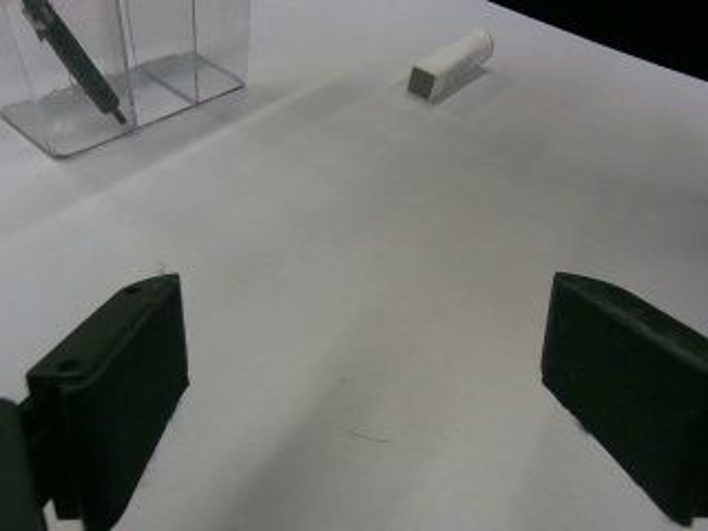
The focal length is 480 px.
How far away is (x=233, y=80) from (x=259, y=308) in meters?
0.167

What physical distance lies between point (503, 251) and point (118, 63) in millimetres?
201

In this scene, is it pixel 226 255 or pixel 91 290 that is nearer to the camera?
pixel 91 290

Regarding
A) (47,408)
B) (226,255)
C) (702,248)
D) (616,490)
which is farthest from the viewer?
(702,248)

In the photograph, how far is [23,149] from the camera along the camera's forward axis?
22.1 centimetres

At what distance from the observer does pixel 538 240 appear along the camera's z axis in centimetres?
24.7

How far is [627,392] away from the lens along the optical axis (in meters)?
0.080

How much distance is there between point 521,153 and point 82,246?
0.813 ft

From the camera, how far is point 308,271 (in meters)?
0.203

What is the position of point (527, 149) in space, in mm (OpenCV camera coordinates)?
(108, -73, 306)

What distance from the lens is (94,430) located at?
0.204 feet

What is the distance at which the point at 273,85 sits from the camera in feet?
1.001

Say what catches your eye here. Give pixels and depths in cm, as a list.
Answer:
- small white cylinder (454,63): 32.5 cm

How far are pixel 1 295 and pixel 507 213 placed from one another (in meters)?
0.231

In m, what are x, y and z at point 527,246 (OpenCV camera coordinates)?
(0.085, -0.009, 0.241)

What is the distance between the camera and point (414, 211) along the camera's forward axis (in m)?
0.244

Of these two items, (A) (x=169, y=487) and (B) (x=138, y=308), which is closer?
(B) (x=138, y=308)

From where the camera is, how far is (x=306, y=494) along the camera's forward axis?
0.142 metres
